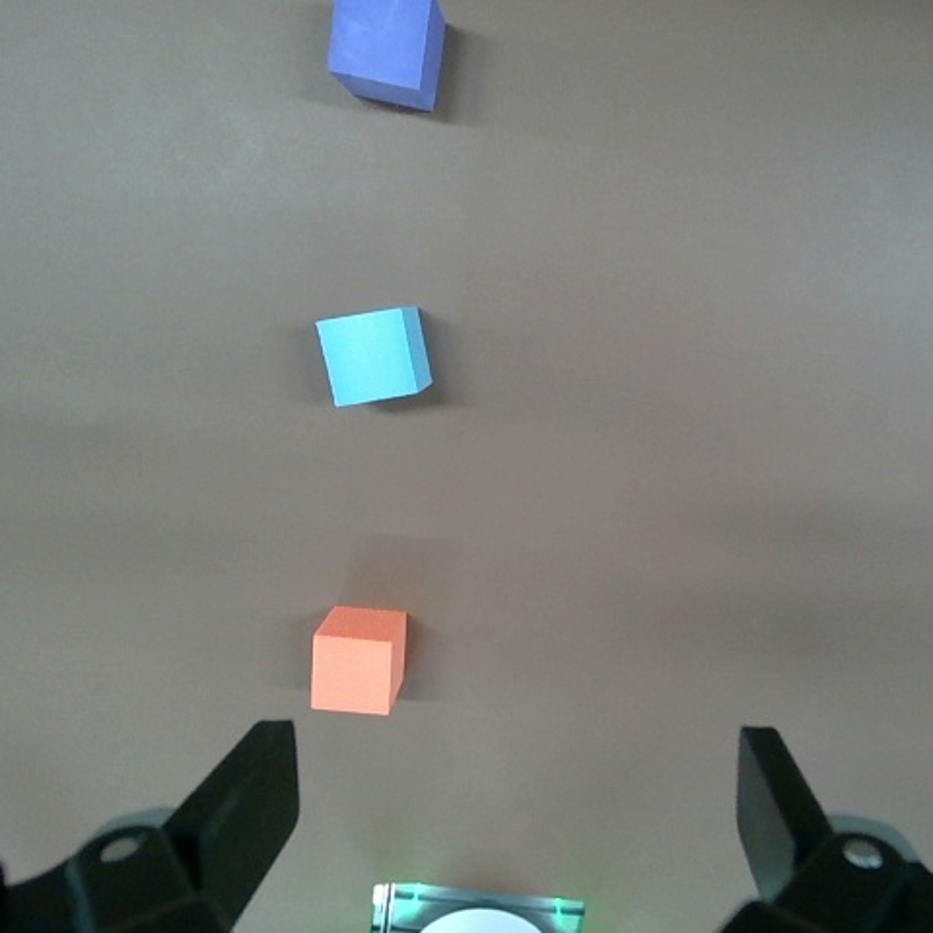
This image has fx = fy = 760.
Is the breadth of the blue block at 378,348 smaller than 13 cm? Yes.
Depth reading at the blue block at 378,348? Around 51.7 cm.
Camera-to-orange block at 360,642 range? Roughly 57.5 cm.
